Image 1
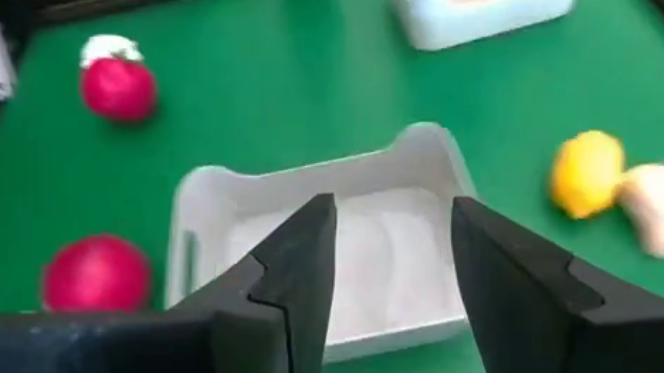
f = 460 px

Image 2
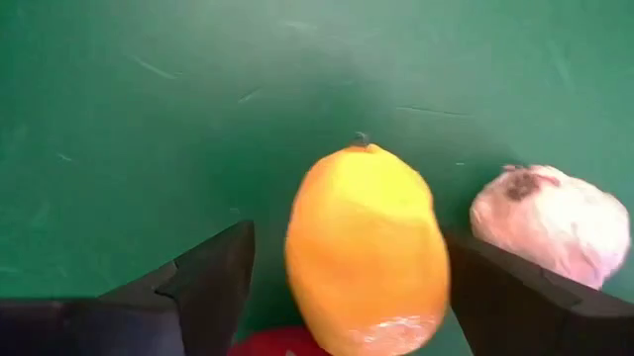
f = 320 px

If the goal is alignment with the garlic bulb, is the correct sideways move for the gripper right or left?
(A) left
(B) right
B
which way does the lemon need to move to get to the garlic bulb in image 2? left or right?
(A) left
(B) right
B
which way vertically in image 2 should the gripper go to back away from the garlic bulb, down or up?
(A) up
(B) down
B
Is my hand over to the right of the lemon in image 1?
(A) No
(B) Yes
A
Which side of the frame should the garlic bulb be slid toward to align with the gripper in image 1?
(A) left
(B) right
A
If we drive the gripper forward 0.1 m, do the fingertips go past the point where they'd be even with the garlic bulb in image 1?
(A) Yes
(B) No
B
